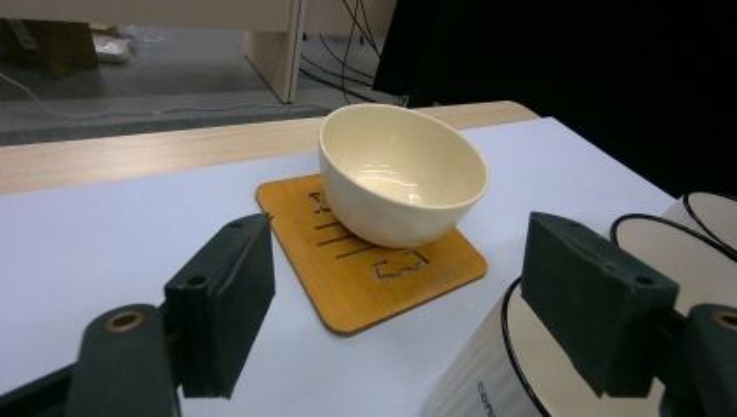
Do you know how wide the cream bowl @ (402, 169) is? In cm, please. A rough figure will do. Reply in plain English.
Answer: Measured across, the cream bowl @ (402, 169) comes to 11 cm.
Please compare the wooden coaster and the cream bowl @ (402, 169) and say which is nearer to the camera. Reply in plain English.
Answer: Between the cream bowl @ (402, 169) and the wooden coaster, the nearer to the camera turns out to be the wooden coaster.
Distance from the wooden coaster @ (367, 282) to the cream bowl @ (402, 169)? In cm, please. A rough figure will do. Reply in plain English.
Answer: The 3D distance between the cream bowl @ (402, 169) and the wooden coaster @ (367, 282) comes to 11 cm.
